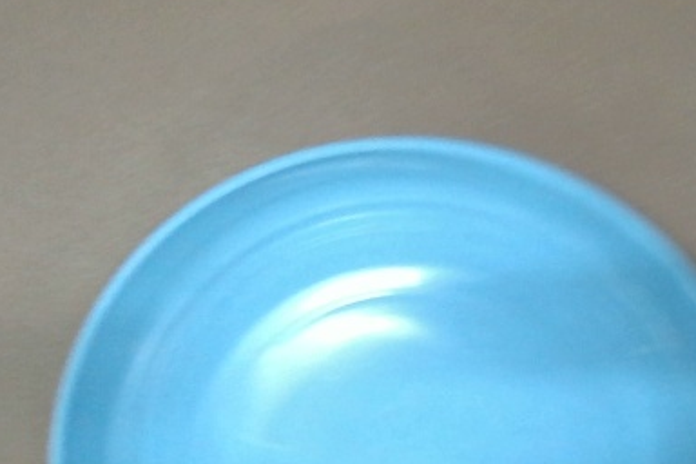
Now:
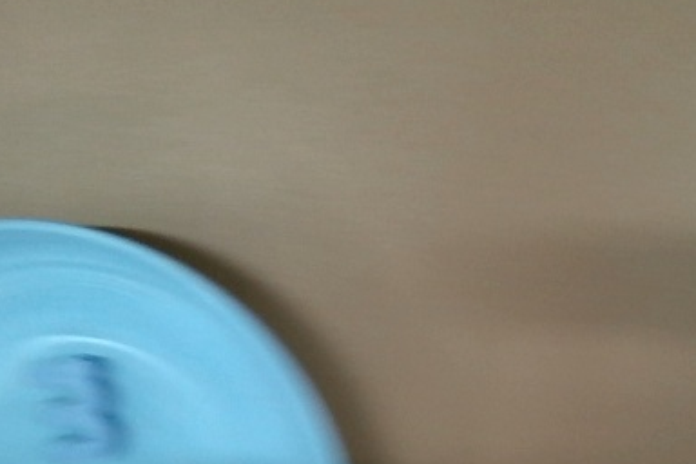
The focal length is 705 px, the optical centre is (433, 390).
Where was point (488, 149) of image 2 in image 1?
out of view
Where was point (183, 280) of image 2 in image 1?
[572, 190]
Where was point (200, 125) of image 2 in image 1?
[540, 25]
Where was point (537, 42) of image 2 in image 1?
out of view
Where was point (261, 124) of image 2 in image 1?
[616, 13]
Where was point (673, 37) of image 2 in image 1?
out of view
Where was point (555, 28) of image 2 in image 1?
out of view
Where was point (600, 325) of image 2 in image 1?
out of view
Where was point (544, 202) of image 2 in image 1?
out of view
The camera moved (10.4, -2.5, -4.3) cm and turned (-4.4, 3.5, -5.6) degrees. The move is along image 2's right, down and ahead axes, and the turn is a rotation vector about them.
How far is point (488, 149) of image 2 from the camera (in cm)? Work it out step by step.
Same point in image 1: out of view, so can't triangulate
Depth by eye: about 22.4 cm
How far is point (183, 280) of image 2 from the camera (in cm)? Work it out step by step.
Same point in image 1: (572, 190)
Lens distortion: small
With the camera's turn undone = (572, 190) rotated by (4.4, -3.5, 5.6) degrees = (552, 146)
Disparity in x = 552 - 183 = 369 px
Pixels from centre = 552 - 433 = 119 px
Depth = (focal length * move right - pixels from centre * move ahead) / disparity = (705 * 10.4 - 119 * (-4.3)) / 369 = (7332 - (-511.7)) / 369 = 7843.7 / 369 = 21.3 cm
